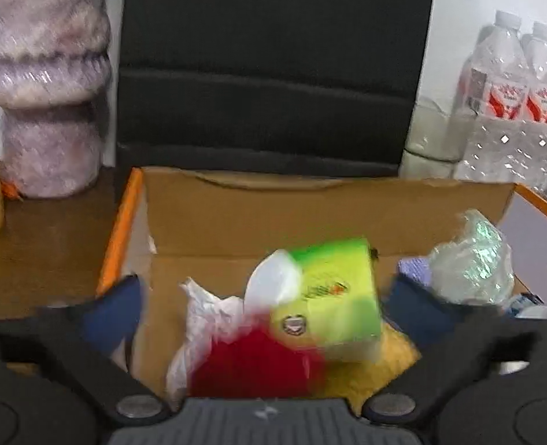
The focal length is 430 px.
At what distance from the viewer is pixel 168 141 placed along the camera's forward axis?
352mm

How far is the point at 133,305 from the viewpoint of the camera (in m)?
0.14

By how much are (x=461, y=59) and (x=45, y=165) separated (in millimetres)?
466

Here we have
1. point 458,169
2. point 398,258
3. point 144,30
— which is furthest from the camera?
point 458,169

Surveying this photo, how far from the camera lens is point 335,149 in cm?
36.8

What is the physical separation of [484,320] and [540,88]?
45.7 cm

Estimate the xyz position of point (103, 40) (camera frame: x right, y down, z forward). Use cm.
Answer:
(-15.2, -15.9, 33.8)

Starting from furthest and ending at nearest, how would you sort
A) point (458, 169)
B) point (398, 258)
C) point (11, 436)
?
1. point (458, 169)
2. point (398, 258)
3. point (11, 436)

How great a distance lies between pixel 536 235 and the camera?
1.059 feet

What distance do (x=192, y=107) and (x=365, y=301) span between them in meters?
0.23

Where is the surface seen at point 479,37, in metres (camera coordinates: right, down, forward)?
(0.246, -0.212, 0.436)

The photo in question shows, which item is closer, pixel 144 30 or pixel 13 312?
pixel 13 312

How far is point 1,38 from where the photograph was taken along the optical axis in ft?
0.91

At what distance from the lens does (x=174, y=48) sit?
0.32 m

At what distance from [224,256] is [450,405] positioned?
11.04 inches

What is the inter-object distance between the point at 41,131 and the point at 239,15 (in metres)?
0.20

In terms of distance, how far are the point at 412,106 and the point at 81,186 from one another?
0.32 meters

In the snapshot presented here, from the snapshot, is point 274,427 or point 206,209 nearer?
point 274,427

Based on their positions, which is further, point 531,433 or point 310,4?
point 310,4

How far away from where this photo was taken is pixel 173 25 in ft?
1.01

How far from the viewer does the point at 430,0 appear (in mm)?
301

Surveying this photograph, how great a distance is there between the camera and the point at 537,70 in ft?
1.36

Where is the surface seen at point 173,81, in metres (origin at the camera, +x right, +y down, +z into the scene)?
(-0.081, -0.112, 0.328)
